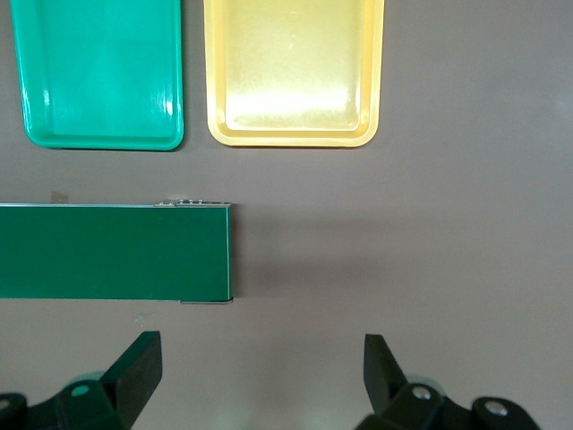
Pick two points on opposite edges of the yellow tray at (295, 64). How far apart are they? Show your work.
Actual size ≈ 26.6 cm
Opposite edges: (207, 73), (380, 73)
Size in pixels = 380 - 207 = 173 px
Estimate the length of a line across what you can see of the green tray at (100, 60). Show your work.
Actual size ≈ 24.9 cm
Opposite edges: (19, 75), (181, 75)
Size in pixels = 181 - 19 = 162 px
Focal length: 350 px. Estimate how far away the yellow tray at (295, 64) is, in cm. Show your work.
Distance = focal length × actual size / size in pixels = 350 × 26.6 / 173 = 53.8 cm
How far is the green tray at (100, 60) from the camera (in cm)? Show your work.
Distance = focal length × actual size / size in pixels = 350 × 24.9 / 162 = 53.8 cm
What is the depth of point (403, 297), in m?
0.612
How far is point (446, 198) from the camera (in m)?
0.580
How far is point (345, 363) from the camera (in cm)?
63.6
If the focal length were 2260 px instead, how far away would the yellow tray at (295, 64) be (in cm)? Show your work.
Distance = focal length × actual size / size in pixels = 2260 × 26.6 / 173 = 347.5 cm
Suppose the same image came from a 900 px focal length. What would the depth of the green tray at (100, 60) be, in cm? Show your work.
Distance = focal length × actual size / size in pixels = 900 × 24.9 / 162 = 138.3 cm
